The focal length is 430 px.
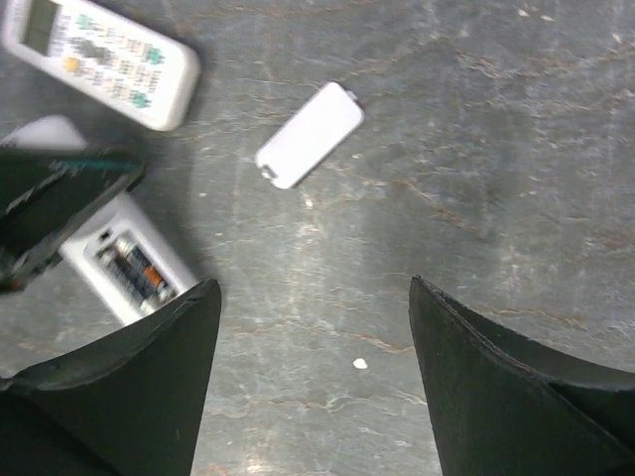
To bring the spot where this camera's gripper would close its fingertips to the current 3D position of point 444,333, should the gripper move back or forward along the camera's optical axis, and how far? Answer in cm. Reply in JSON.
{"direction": "back", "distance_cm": 4.3}

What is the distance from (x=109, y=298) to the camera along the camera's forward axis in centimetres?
24.9

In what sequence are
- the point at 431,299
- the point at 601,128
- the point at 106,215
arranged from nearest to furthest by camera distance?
1. the point at 431,299
2. the point at 601,128
3. the point at 106,215

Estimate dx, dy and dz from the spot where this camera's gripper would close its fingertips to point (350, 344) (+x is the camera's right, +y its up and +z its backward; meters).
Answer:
(0.020, -0.043, -0.095)

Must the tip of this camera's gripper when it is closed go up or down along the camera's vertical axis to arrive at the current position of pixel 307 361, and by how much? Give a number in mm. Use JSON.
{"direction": "down", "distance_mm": 56}

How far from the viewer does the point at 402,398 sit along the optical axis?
0.783 ft

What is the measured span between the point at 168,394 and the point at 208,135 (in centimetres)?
18.6

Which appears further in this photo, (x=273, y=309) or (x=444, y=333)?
(x=273, y=309)

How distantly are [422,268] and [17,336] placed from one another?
313 mm

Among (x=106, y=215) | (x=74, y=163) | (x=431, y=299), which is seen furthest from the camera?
(x=106, y=215)

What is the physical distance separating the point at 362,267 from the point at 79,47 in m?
0.21

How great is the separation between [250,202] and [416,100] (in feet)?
0.35

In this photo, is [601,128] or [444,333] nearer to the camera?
[444,333]

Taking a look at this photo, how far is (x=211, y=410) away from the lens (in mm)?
281

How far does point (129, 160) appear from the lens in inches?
8.99

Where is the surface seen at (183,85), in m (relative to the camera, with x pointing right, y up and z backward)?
(-0.074, 0.083, -0.234)

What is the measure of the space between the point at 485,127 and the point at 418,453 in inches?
7.10

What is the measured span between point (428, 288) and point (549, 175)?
112 mm

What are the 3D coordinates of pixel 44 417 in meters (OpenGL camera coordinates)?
(-0.035, -0.023, -0.054)

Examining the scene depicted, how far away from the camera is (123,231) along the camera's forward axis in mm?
250

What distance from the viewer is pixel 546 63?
19.4cm

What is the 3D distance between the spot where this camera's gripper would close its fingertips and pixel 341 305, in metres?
0.10

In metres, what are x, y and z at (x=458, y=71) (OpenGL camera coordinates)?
(0.068, 0.080, -0.206)

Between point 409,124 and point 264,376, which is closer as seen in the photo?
point 409,124

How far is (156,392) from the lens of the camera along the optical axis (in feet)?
0.29

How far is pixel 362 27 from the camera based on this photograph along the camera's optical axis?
217mm

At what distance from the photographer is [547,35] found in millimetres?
193
